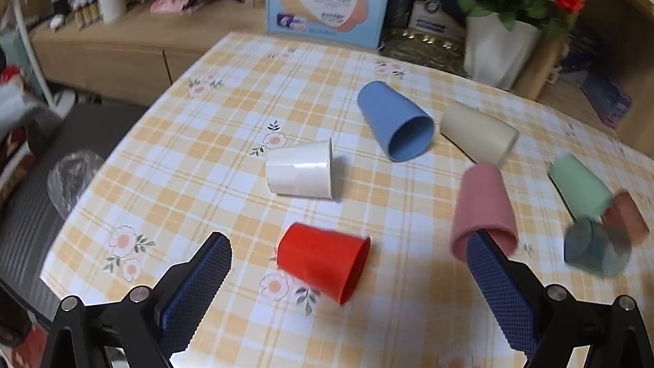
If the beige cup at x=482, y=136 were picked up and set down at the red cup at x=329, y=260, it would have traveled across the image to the left.
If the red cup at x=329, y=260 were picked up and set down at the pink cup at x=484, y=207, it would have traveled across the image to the right.
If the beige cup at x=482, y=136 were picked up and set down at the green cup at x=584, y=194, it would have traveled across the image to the right.
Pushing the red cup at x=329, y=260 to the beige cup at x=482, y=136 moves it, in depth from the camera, farther
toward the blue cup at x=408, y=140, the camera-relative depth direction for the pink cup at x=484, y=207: farther
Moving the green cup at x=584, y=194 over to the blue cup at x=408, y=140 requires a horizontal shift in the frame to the left.
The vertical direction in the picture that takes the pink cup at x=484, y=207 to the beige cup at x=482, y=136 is up.
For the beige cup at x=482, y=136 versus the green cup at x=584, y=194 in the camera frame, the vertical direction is up.
